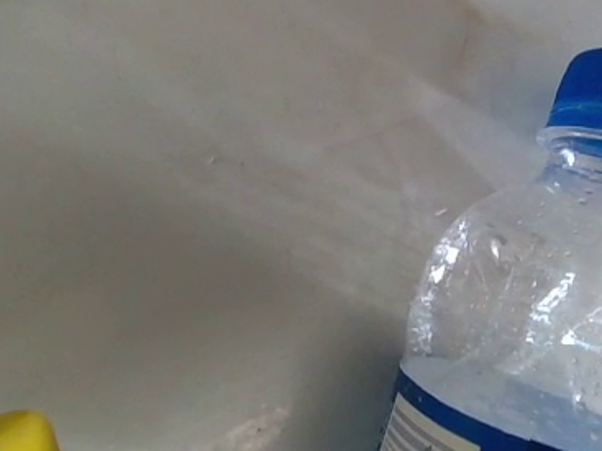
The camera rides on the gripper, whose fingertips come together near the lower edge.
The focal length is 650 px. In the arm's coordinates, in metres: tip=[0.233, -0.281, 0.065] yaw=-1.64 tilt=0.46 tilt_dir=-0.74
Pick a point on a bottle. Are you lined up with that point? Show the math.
Bottle: pixel (568, 353)
Spot straight below the gripper: (293, 347)
Gap right in the image ≈ 0.039 m
Gap up in the image ≈ 0.008 m
Image right, in the arm's axes = (cos(yaw), sin(yaw)) = (cos(-1.64), sin(-1.64)) = (-0.069, -0.998)
Image up, in the arm's axes = (-sin(yaw), cos(yaw)) = (0.998, -0.069)
Move = gap right × image right + gap up × image up = 0.039 × (-0.069, -0.998) + 0.008 × (0.998, -0.069) = (0.005, -0.039) m
New position = tip + move = (0.233, -0.281) + (0.005, -0.039) = (0.238, -0.320) m
Distance to move = √(0.005² + (-0.039)²) = 0.039 m
Lined up (within 0.02 m)? 0.039 ≥ 0.02, so no
